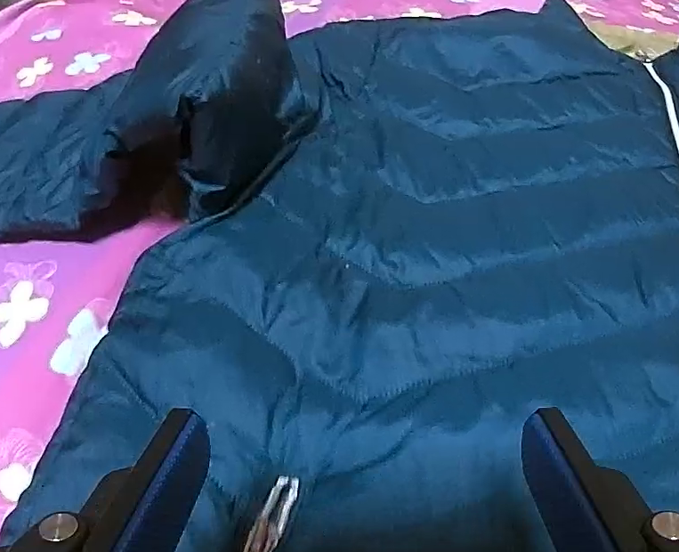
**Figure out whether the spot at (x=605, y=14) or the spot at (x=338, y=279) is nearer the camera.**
The spot at (x=338, y=279)

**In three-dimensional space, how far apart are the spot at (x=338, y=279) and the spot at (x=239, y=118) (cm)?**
Approx. 8.2 cm

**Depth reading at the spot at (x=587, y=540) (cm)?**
Approx. 7.5 cm

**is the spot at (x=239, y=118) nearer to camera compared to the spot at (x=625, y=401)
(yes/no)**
No

